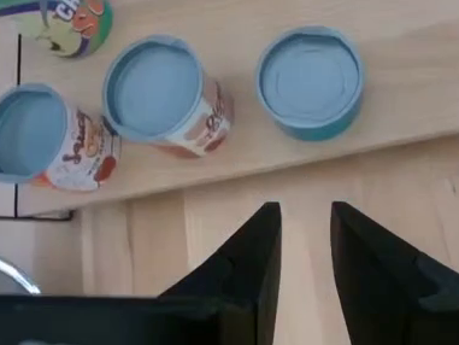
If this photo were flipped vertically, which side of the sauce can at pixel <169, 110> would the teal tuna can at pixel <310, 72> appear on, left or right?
right

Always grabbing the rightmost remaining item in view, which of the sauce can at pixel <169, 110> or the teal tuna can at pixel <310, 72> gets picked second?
the sauce can

